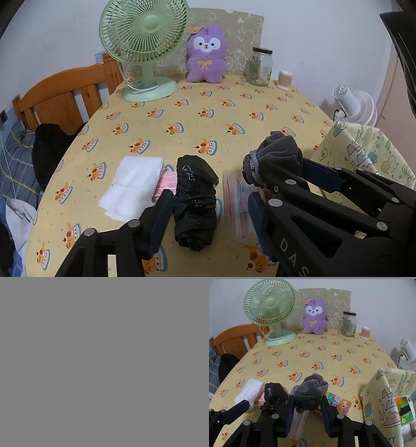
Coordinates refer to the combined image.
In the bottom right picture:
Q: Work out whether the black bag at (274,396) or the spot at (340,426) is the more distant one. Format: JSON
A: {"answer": "black bag at (274,396)"}
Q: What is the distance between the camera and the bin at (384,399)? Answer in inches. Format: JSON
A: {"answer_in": 4.0}
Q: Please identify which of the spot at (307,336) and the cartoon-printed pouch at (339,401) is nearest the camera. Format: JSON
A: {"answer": "cartoon-printed pouch at (339,401)"}
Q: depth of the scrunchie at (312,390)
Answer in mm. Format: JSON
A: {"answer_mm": 100}
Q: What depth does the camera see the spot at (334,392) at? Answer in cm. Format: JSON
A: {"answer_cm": 21.6}
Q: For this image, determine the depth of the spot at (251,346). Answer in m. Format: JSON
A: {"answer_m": 0.693}
